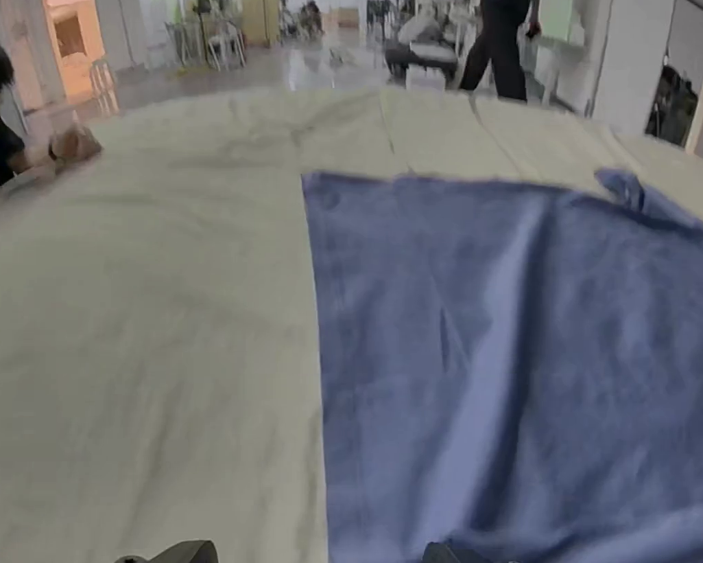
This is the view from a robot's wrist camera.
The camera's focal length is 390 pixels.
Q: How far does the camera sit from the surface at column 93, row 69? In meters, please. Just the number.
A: 5.021
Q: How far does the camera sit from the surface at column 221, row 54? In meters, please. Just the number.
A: 4.694
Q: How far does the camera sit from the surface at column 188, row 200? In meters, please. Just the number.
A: 0.444
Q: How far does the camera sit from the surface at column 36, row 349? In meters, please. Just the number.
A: 0.257
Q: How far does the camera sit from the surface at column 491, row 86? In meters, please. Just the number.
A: 3.655
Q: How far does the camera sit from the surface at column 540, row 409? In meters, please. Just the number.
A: 0.231
